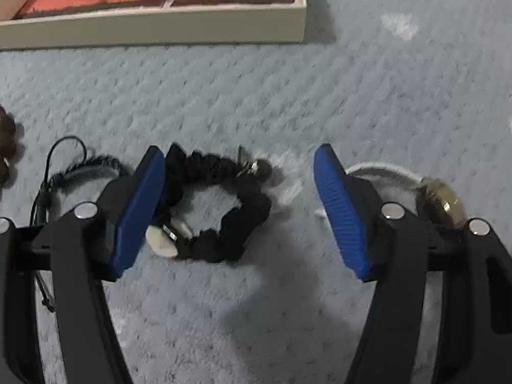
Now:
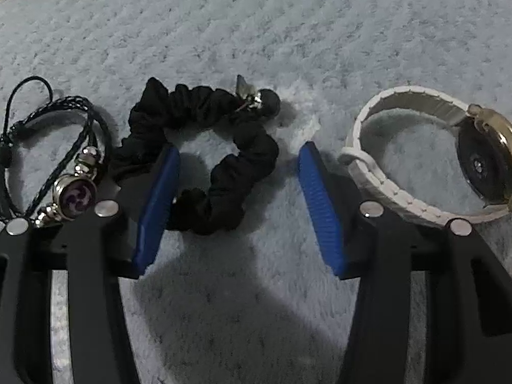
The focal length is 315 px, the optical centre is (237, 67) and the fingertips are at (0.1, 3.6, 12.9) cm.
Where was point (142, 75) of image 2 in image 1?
[162, 141]
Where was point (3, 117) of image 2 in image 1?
[43, 167]
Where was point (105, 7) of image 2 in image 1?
[128, 74]
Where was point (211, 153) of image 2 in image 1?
[217, 206]
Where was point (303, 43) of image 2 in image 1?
[295, 118]
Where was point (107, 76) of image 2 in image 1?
[132, 139]
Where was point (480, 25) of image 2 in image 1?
[456, 94]
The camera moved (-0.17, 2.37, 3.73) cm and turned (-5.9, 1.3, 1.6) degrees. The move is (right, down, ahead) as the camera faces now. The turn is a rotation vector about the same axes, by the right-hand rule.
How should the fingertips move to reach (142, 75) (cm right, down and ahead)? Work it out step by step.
In image 1: (162, 141)
Lens distortion: too large to triangulate
Estimated depth ~ 15.5 cm
Right of the camera = (x - centre x) * depth / focal length = (142 - 237) * 15.5 / 315 = -4.7 cm
Down from the camera = (y - centre y) * depth / focal length = (75 - 67) * 15.5 / 315 = 0.4 cm
Offset = (right, down, depth) - fingertips = (-4.7, 0.4, 15.5) - (0.1, 3.6, 12.9) = (-4.8, -3.2, 2.6) cm
Between the fingers? no
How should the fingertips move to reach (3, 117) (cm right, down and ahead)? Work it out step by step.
In image 1: (43, 167)
Lens distortion: too large to triangulate
Estimated depth ~ 14.2 cm
Right of the camera ~ -13.4 cm
Down from the camera ~ 2.9 cm
Offset = (right, down, depth) - fingertips = (-13.4, 2.9, 14.2) - (0.1, 3.6, 12.9) = (-13.5, -0.7, 1.3) cm
Between the fingers? no
